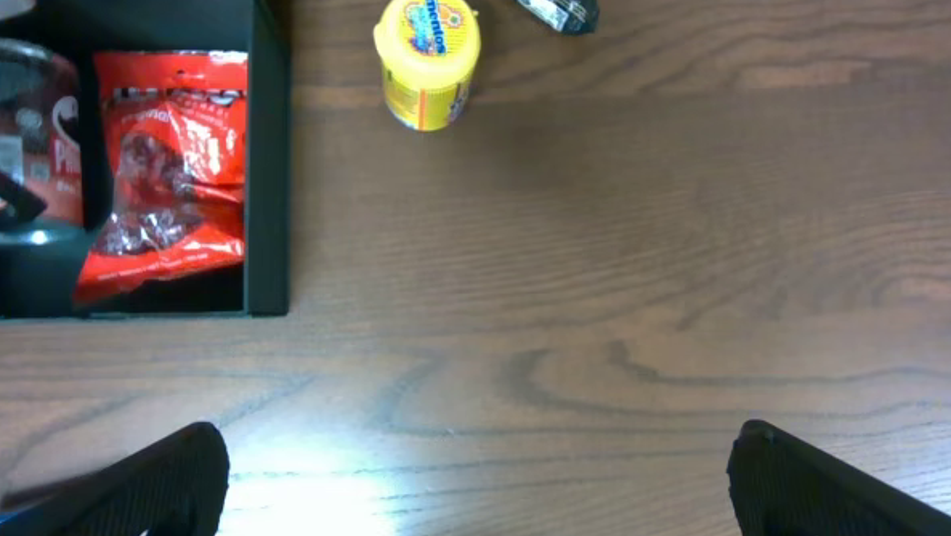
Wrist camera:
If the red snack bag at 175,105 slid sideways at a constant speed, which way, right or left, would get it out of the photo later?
right

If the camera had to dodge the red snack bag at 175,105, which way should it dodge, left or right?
right

